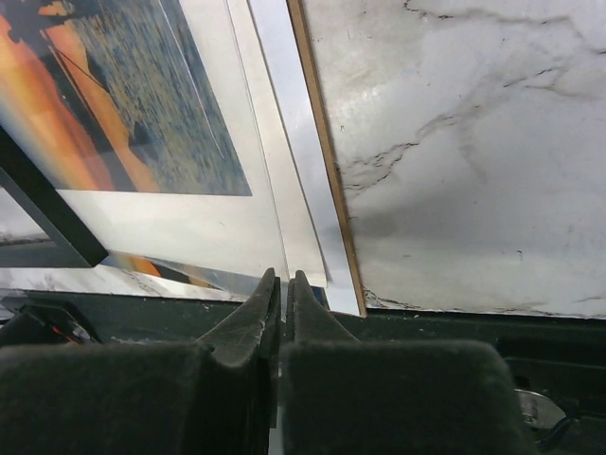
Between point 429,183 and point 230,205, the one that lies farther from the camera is point 230,205.
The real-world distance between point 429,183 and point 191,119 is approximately 9.7 cm.
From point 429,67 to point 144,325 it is 32.5 cm.
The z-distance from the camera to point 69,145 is 19.9 cm.
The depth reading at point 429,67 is 10.5 cm.
